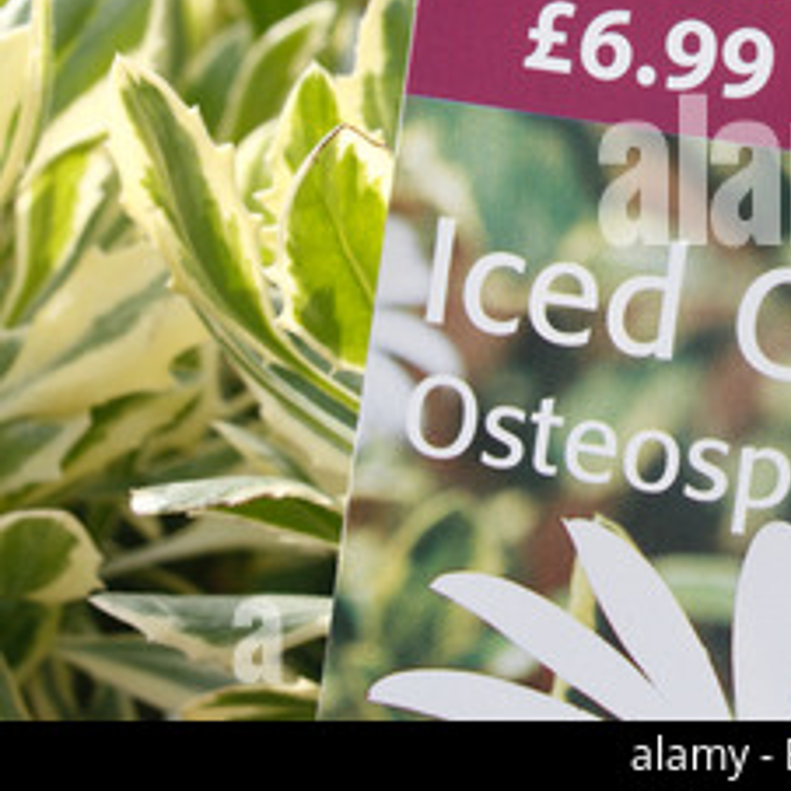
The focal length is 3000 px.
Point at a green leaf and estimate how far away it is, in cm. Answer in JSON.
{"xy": [222, 260], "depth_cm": 32.1}
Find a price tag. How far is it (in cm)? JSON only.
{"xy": [764, 390], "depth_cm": 30.4}
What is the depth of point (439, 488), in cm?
30.5
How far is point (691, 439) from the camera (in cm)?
30.4
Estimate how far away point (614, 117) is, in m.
0.304
